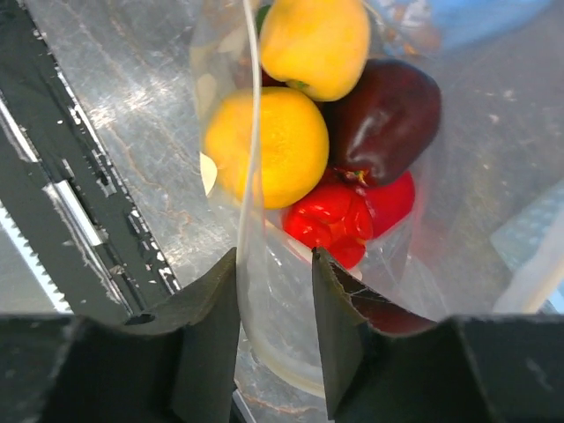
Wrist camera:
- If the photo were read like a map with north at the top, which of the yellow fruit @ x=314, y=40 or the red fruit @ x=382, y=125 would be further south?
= the red fruit
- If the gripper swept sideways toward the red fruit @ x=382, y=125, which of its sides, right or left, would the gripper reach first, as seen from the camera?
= left
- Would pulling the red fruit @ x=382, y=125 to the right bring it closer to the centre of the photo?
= no
